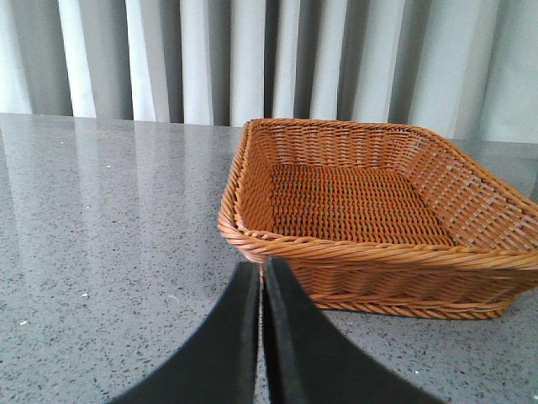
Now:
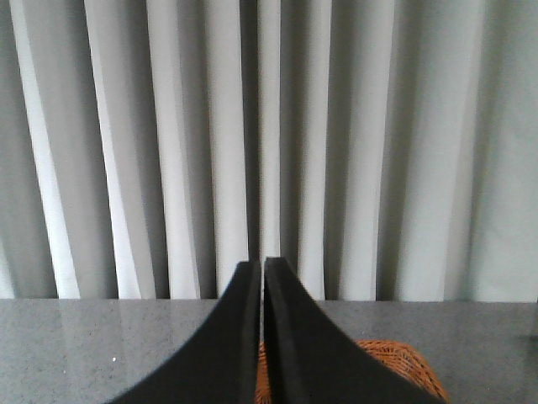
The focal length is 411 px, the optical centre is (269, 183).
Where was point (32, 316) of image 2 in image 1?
[49, 122]
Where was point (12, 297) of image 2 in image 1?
[29, 112]
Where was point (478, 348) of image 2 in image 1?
[485, 161]
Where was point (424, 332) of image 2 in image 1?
hidden
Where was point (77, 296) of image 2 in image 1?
[93, 115]
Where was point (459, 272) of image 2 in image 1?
[471, 109]
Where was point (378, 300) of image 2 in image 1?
hidden
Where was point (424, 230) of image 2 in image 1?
[442, 56]
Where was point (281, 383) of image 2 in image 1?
on the gripper
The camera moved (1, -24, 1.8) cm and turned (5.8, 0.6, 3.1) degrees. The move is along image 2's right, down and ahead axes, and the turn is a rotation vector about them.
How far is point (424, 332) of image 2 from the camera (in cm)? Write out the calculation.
In image 1: hidden, so can't triangulate
Estimated depth ≈ 67.9 cm
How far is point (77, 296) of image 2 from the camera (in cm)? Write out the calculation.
In image 1: (93, 115)
Lens distortion: small
Corrected for the turn = (93, 115) rotated by (-5.8, -0.6, -3.1) degrees = (87, 167)
Shift in y = 167 − 296 = -129 px
Pixels from centre = 167 − 183 = -16 px
Depth = (focal length × move down − pixels from centre × move ahead) ÷ shift = (411 × (-24) − (-16) × 1.8) ÷ (-129) = (-9864 − (-28.8)) ÷ (-129) = -9835.2 ÷ (-129) = 76.2 cm
